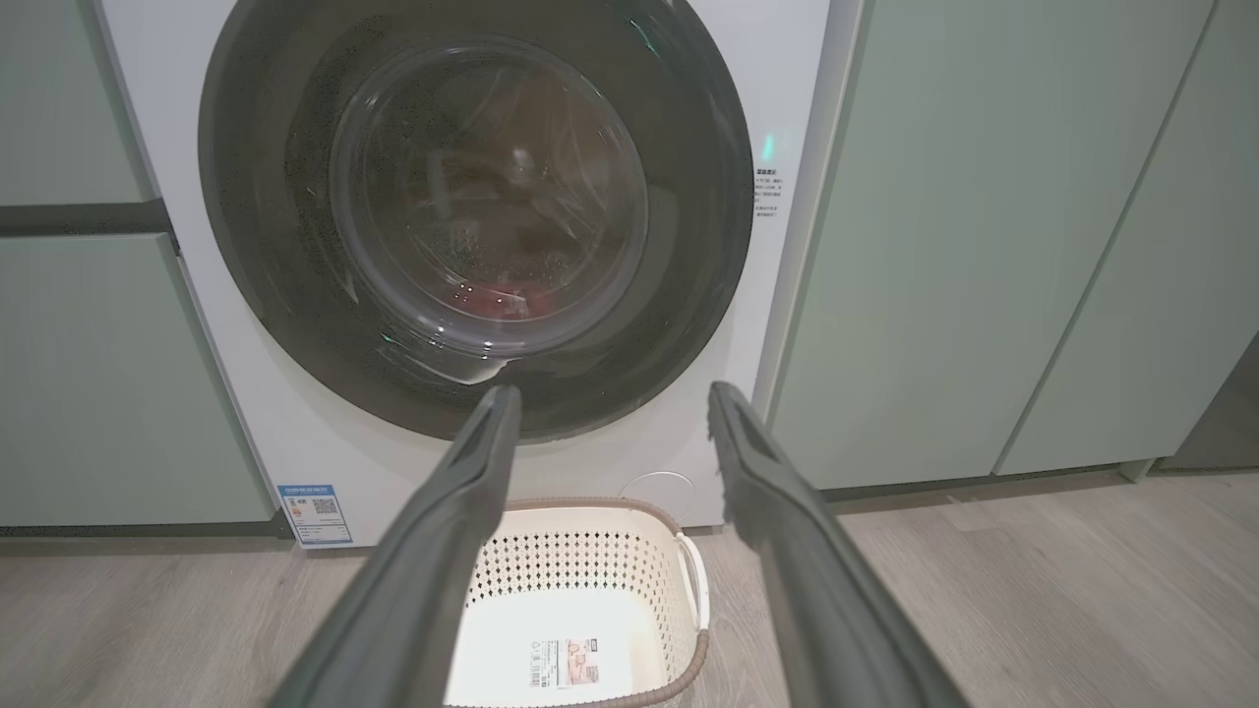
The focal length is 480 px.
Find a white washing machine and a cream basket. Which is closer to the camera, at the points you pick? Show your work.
White washing machine: at (474, 178), depth ≈ 47.0 cm
Cream basket: at (587, 573), depth ≈ 63.2 cm
Compare the depths: 47.0 < 63.2
Answer: white washing machine
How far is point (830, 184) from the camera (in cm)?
49.7
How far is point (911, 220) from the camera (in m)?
0.53
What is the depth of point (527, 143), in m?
0.45
